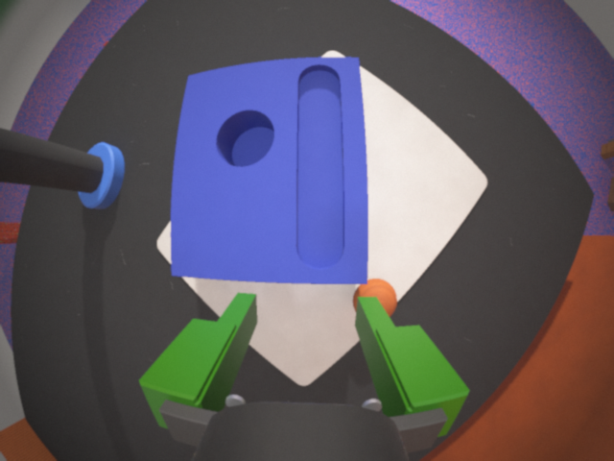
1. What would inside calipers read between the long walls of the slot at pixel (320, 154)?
3.2 centimetres.
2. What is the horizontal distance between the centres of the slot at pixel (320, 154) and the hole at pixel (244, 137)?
5.8 centimetres.
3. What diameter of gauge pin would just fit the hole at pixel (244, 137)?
4.6 centimetres.
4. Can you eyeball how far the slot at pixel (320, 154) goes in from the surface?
0.8 centimetres.
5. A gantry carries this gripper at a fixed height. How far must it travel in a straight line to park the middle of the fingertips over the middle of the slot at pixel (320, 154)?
10.3 centimetres.
